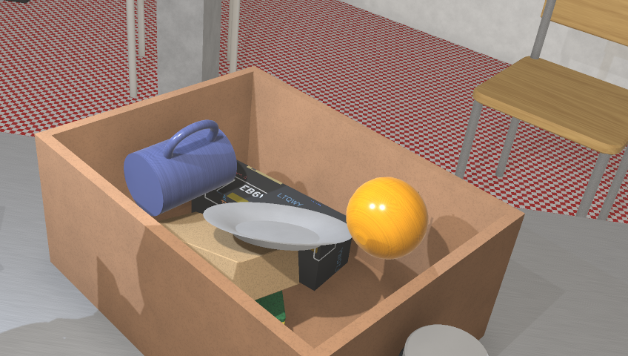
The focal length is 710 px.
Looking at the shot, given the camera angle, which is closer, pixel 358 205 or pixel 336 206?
pixel 358 205

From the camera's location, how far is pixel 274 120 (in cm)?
90.1

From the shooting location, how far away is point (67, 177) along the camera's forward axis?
69.9 cm

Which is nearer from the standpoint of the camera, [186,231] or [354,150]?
[186,231]

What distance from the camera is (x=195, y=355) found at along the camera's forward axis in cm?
63.2

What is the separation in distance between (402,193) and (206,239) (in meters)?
0.213

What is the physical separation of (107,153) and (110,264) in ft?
0.482

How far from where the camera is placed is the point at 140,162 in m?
0.764

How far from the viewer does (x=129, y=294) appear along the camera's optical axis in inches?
27.10

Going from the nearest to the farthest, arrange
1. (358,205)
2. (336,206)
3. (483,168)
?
(358,205) → (336,206) → (483,168)

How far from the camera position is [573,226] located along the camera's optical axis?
0.987m

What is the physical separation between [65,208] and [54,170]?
41mm

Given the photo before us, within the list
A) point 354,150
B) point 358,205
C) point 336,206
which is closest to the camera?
point 358,205

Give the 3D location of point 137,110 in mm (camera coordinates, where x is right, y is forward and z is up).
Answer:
(-197, 788, 76)

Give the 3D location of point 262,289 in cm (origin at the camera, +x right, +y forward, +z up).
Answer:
(-5.0, 68.4, -10.8)

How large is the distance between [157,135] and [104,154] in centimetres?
7.0

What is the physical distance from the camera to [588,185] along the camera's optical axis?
6.346 feet

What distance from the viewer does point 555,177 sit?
101.76 inches

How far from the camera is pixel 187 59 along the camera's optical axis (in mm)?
2291

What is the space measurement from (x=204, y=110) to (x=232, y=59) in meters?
1.881

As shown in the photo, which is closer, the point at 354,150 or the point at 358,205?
the point at 358,205

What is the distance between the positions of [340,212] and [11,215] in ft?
1.335

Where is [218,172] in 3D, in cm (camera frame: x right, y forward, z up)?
(-10.8, 80.5, 0.6)
